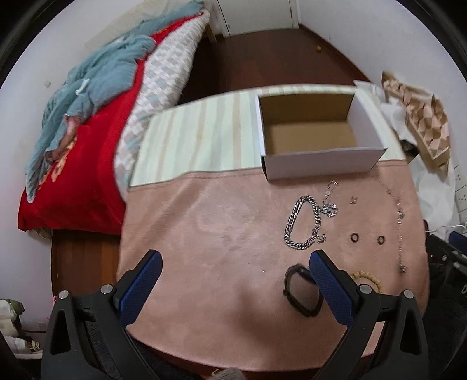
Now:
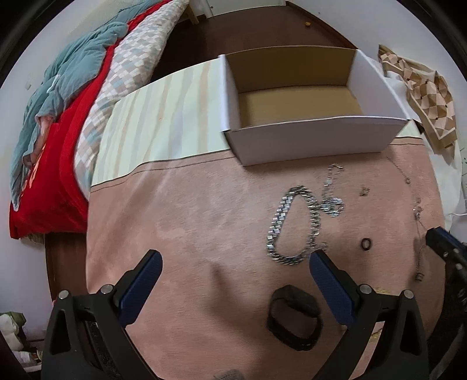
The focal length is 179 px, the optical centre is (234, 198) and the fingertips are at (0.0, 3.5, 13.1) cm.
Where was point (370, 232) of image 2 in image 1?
[358, 229]
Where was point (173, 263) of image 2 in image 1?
[211, 250]
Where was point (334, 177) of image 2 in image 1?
[331, 190]
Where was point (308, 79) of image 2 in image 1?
[317, 116]
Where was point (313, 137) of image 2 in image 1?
[318, 162]
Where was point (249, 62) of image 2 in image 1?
[274, 104]
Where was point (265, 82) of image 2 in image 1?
[285, 117]
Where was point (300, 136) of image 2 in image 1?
[309, 162]
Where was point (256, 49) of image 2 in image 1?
[281, 95]
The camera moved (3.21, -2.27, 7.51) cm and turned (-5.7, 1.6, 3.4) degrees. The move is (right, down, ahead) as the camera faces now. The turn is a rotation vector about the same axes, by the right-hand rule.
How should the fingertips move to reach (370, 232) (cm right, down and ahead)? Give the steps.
Match in image 1: (358, 229)
Lens distortion: too large to triangulate
Depth ≈ 14.9 cm
Right of the camera ≈ 14.6 cm
Down from the camera ≈ 3.7 cm
Offset = (right, down, depth) − fingertips = (14.6, 3.7, 14.9) − (0.0, 3.5, 13.1) = (14.6, 0.2, 1.8) cm
If I closed now, would that point be between the fingertips? no
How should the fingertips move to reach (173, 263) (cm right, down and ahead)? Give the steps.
Match in image 1: (211, 250)
Lens distortion: too large to triangulate
Depth ≈ 18.8 cm
Right of the camera ≈ -7.0 cm
Down from the camera ≈ 7.5 cm
Offset = (right, down, depth) − fingertips = (-7.0, 7.5, 18.8) − (0.0, 3.5, 13.1) = (-7.0, 4.0, 5.7) cm
If I closed now, would that point be between the fingertips? no
